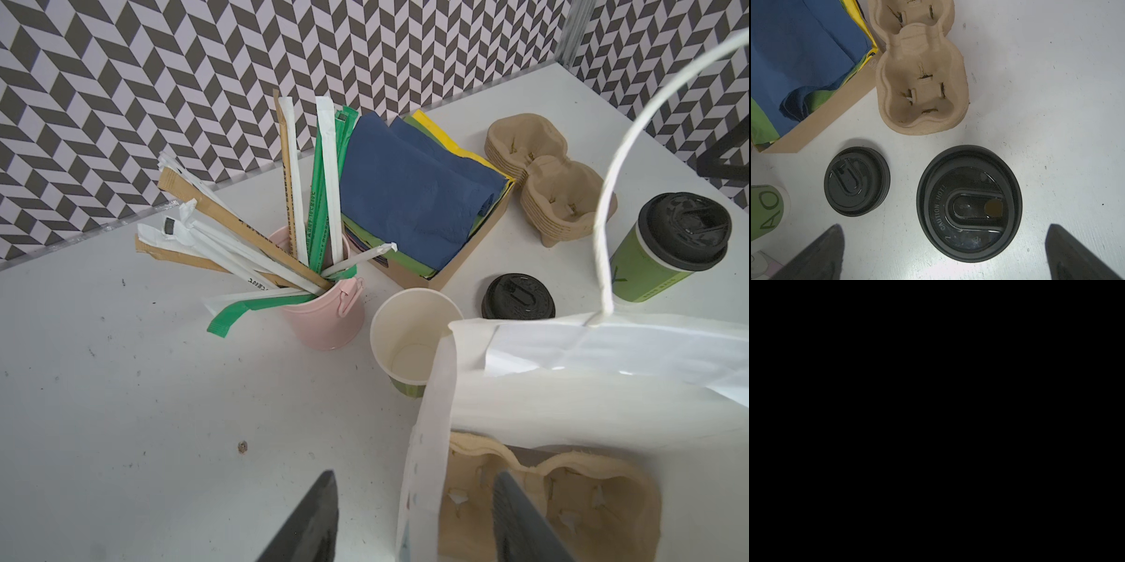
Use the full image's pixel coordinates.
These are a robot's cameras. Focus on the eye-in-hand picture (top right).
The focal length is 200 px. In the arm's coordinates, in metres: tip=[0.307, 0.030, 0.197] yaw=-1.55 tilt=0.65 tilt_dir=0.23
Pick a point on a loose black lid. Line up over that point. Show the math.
Loose black lid: at (858, 181)
Going straight down, the gripper lands at: (949, 203)
Offset right in the picture: about -0.126 m
Offset up in the picture: about 0.005 m
Picture right, in the arm's axes = (cos(yaw), sin(yaw)) = (cos(-1.55), sin(-1.55)) = (0.021, -1.000)
Picture up, in the arm's axes = (-sin(yaw), cos(yaw)) = (1.000, 0.021)
Move = offset right * picture right + offset up * picture up = -0.126 * (0.021, -1.000) + 0.005 * (1.000, 0.021) = (0.002, 0.126) m
New position = tip + move = (0.307, 0.030) + (0.002, 0.126) = (0.309, 0.156) m
Distance to move = sqrt(0.002^2 + 0.126^2) = 0.126 m
Lined up before moving (within 0.02 m)? 0.126 >= 0.02, so no
